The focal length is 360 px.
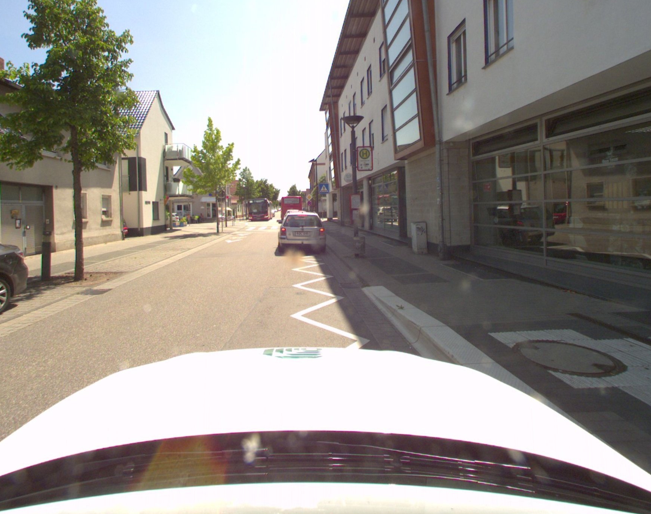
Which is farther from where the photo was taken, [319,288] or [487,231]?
[487,231]

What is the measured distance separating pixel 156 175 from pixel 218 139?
5.56m

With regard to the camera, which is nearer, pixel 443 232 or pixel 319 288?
pixel 319 288

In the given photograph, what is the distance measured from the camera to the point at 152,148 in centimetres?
2503

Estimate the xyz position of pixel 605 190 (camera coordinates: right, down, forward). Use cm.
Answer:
(486, -119, 682)

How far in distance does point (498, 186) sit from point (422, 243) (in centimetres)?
268

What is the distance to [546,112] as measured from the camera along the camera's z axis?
23.8 ft

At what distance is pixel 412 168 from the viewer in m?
12.5

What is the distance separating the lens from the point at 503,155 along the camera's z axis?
10317mm

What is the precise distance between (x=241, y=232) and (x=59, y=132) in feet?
62.1

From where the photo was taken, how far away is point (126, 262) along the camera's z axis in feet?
37.0

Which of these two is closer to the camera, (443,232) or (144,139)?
(443,232)

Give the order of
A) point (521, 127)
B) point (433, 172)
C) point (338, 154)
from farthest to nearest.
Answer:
point (338, 154)
point (433, 172)
point (521, 127)

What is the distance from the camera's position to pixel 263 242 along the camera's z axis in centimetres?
1686

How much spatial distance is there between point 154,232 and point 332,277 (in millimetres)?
21681

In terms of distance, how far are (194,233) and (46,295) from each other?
20269 millimetres

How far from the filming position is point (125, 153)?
10114 millimetres

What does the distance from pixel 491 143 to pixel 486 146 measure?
377mm

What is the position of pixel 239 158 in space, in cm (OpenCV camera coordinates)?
(-628, -705, 2529)

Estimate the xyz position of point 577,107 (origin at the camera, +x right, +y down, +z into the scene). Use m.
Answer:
(4.40, -2.63, 6.63)

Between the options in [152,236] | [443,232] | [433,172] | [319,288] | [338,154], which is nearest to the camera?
[319,288]

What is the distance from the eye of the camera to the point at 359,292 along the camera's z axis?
708cm

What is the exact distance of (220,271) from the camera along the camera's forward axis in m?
8.97
